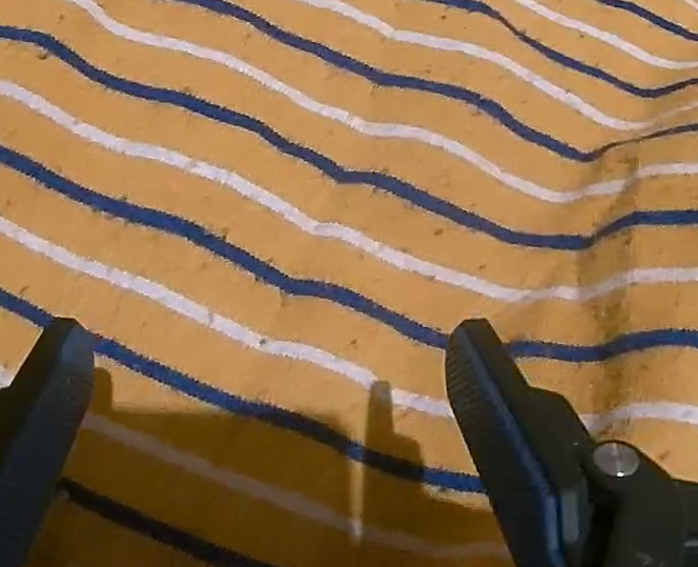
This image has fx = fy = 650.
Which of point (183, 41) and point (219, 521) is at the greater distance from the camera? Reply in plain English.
Point (183, 41), it's more distant.
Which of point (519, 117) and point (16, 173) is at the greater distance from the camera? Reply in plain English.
Point (519, 117), it's more distant.
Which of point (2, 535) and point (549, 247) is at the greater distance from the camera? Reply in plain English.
Point (549, 247), it's more distant.
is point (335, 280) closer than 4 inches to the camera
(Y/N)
N
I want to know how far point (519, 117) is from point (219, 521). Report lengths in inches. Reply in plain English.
I get 6 inches.
